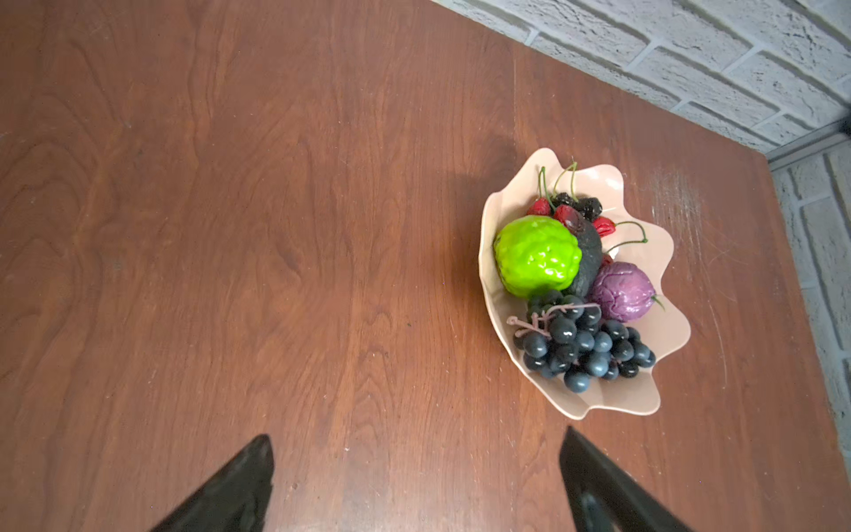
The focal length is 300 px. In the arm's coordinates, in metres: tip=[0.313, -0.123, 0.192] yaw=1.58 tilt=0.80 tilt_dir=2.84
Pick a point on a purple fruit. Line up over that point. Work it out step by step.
Purple fruit: pixel (622, 291)
Spot straight below the gripper: (352, 398)
Offset right in the picture ≈ 0.260 m
Offset up in the picture ≈ 0.093 m
Picture right, in the arm's axes = (cos(yaw), sin(yaw)) = (cos(1.58), sin(1.58)) = (-0.009, 1.000)
Picture up, in the arm's axes = (-sin(yaw), cos(yaw)) = (-1.000, -0.009)
Move = offset right × picture right + offset up × picture up = 0.260 × (-0.009, 1.000) + 0.093 × (-1.000, -0.009) = (-0.095, 0.259) m
Target = tip + move = (0.313, -0.123) + (-0.095, 0.259) = (0.218, 0.136) m
Distance to move = √((-0.095)² + 0.259²) = 0.276 m
Lined up before the move (within 0.02 m)? 0.276 ≥ 0.02, so no
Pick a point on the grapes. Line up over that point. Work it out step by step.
Grapes: pixel (585, 340)
Spot straight below the gripper: (352, 398)
Offset right in the picture ≈ 0.171 m
Offset up in the picture ≈ 0.041 m
Picture right, in the arm's axes = (cos(yaw), sin(yaw)) = (cos(1.58), sin(1.58)) = (-0.009, 1.000)
Picture up, in the arm's axes = (-sin(yaw), cos(yaw)) = (-1.000, -0.009)
Move = offset right × picture right + offset up × picture up = 0.171 × (-0.009, 1.000) + 0.041 × (-1.000, -0.009) = (-0.043, 0.171) m
Target = tip + move = (0.313, -0.123) + (-0.043, 0.171) = (0.270, 0.048) m
Distance to move = √((-0.043)² + 0.171²) = 0.176 m
Lined up before the move (within 0.02 m)? 0.176 ≥ 0.02, so no
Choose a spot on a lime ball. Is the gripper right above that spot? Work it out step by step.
Lime ball: pixel (534, 260)
Spot straight below the gripper: (352, 398)
Offset right in the picture ≈ 0.152 m
Offset up in the picture ≈ 0.111 m
Picture right, in the arm's axes = (cos(yaw), sin(yaw)) = (cos(1.58), sin(1.58)) = (-0.009, 1.000)
Picture up, in the arm's axes = (-sin(yaw), cos(yaw)) = (-1.000, -0.009)
Move = offset right × picture right + offset up × picture up = 0.152 × (-0.009, 1.000) + 0.111 × (-1.000, -0.009) = (-0.112, 0.151) m
Target = tip + move = (0.313, -0.123) + (-0.112, 0.151) = (0.201, 0.028) m
Distance to move = √((-0.112)² + 0.151²) = 0.188 m
Lined up (within 0.02 m)? 0.188 ≥ 0.02, so no
